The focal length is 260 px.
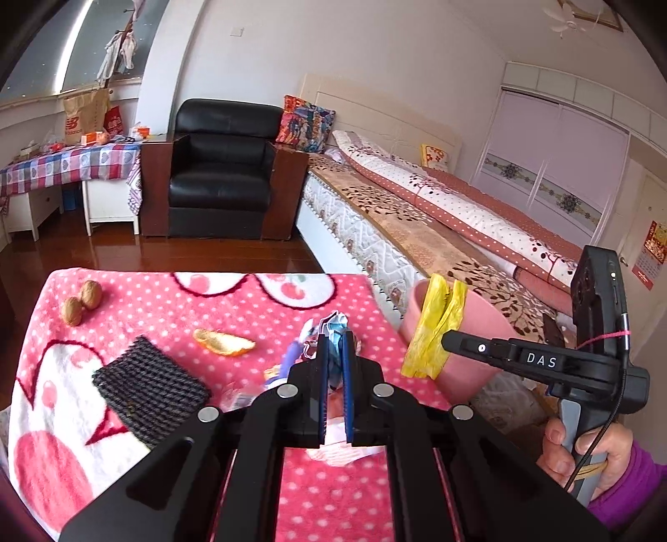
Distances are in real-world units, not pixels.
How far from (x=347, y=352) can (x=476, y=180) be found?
11.084 ft

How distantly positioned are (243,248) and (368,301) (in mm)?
1121

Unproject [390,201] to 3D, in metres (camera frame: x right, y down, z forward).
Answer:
(0.220, -0.290, 0.973)

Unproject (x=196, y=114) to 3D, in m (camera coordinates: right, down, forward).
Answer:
(-0.918, -1.071, 1.280)

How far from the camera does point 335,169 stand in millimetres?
1301

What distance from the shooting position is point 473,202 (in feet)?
2.743

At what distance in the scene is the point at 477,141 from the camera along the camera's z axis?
2.404 meters

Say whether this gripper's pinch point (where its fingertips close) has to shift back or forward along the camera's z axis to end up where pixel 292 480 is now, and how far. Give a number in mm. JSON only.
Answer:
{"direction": "forward", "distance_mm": 30}

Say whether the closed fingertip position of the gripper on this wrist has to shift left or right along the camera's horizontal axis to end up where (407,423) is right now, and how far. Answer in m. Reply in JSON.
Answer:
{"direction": "right", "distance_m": 0.020}

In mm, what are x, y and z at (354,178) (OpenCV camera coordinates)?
(95, -473, 1197)

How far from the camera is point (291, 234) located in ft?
4.990

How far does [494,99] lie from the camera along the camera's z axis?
7.026 ft

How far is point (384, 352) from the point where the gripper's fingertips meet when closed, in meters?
0.207

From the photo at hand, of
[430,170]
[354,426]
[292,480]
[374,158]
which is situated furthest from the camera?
[430,170]

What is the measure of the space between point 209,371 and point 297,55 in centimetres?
208.0

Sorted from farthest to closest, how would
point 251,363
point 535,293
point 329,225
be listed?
1. point 329,225
2. point 535,293
3. point 251,363

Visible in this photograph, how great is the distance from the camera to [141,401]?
147 mm

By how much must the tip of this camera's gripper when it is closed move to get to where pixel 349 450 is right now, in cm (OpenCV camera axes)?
(1.2, 10.2, 3.7)

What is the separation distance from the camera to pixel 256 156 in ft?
4.891

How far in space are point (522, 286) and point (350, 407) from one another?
30.37 inches

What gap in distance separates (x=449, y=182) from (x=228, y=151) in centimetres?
162.0

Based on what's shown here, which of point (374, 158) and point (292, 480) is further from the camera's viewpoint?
point (374, 158)

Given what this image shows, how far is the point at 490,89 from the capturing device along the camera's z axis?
2.043 m

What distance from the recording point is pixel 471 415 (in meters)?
0.058

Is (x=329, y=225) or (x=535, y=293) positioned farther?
(x=329, y=225)

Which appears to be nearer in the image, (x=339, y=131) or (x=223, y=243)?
(x=223, y=243)

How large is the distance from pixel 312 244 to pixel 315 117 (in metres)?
0.969
